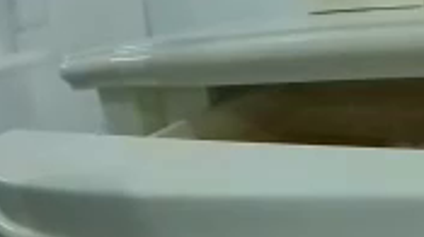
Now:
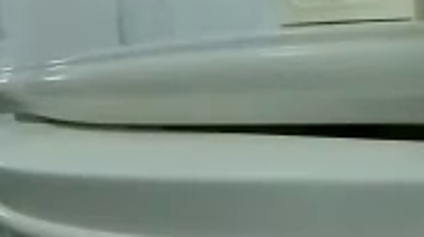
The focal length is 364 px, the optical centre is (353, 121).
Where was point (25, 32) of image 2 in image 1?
[61, 24]
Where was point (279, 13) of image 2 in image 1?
[306, 3]
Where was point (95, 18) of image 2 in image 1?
[123, 9]
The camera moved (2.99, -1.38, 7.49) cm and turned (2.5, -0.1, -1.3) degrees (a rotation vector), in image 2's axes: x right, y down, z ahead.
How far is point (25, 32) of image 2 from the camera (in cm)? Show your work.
Match in image 1: (61, 24)
Lens distortion: too large to triangulate
Depth ≈ 51.5 cm
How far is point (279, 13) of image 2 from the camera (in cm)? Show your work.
Match in image 1: (306, 3)
Lens distortion: small
Without the rotation = (306, 3) rotated by (-2.5, 0.1, 1.3) degrees = (310, 19)
Disparity in x = 310 - 279 = 31 px
Pixels from centre = 310 - 353 = -43 px
Depth = (focal length × move right - pixels from centre × move ahead) / disparity = (364 × 2.99 - (-43) × 7.49) / 31 = (1088.36 - (-322.07)) / 31 = 1410.43 / 31 = 45.5 cm
